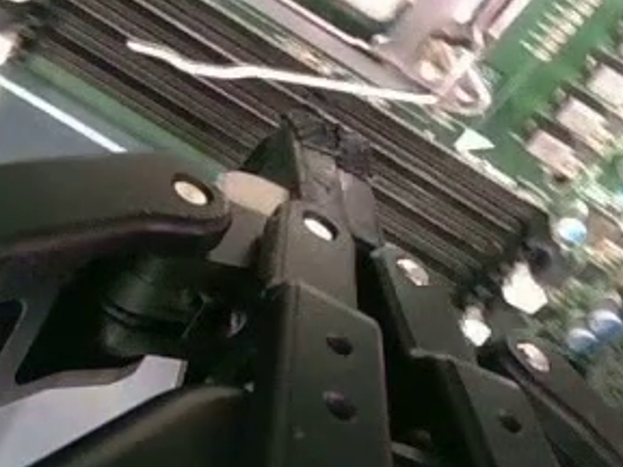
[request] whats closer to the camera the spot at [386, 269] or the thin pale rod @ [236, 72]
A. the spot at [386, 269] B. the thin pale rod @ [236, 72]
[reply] A
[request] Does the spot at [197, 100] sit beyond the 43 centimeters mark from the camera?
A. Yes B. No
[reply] B
